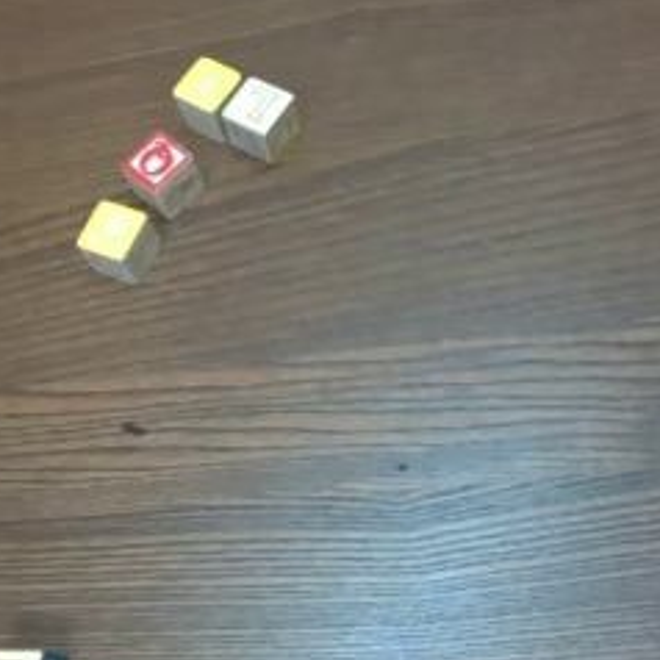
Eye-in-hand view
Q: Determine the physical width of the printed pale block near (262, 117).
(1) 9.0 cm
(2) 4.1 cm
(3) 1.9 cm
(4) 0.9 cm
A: 2
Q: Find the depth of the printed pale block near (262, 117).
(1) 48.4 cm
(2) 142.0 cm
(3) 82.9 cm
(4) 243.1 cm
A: 1
